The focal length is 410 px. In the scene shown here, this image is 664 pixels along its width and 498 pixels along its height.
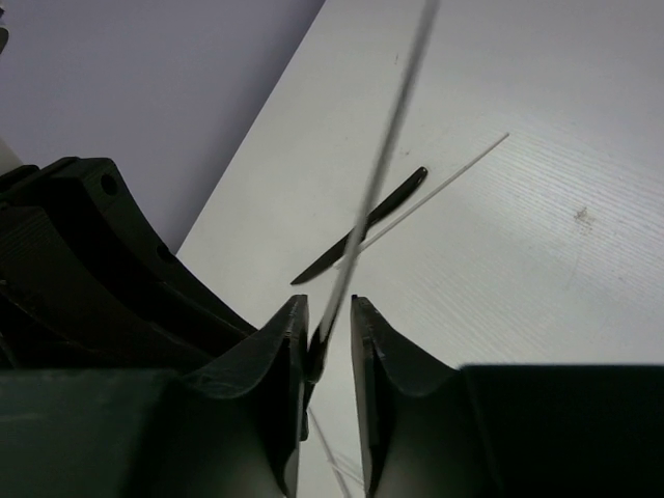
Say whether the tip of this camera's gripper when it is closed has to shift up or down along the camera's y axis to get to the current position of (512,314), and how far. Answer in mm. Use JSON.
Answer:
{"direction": "down", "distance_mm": 39}

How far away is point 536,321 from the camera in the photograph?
0.345 meters

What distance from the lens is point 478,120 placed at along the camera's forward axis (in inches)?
16.50

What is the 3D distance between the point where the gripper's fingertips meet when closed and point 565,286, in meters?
0.273

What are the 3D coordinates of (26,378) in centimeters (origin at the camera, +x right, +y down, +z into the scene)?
(-2.6, 1.1, 3.5)

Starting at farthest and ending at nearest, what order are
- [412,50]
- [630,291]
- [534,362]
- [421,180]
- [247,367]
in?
[412,50] → [421,180] → [534,362] → [630,291] → [247,367]

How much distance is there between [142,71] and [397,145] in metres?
0.367

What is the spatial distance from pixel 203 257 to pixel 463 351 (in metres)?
0.431

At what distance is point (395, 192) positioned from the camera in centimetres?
45.6

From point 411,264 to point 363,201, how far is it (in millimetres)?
93

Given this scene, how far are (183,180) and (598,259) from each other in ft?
1.951

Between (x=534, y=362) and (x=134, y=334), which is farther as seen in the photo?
(x=534, y=362)

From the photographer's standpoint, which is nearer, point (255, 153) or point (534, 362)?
point (534, 362)

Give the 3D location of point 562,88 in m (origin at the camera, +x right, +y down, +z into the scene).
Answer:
(0.218, -0.147, 0.375)

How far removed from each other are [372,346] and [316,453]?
0.405 m

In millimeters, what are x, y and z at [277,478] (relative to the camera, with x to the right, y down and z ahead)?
(-9, 41, 72)

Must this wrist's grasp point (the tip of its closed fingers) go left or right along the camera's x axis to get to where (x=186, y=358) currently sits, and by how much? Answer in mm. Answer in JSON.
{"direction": "left", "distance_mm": 47}

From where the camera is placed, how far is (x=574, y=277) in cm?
33.5

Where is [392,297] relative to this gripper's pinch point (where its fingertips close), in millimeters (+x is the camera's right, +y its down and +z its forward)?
(68, 32, 284)

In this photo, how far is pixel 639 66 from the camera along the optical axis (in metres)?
0.342

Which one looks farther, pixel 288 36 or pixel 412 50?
pixel 288 36

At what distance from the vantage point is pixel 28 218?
0.107 meters

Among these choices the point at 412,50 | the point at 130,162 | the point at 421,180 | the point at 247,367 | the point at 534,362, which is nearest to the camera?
the point at 247,367

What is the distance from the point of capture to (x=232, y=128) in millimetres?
683

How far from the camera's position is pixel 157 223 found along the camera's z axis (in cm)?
69.6

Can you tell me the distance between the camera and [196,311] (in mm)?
151

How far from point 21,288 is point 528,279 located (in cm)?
35.9
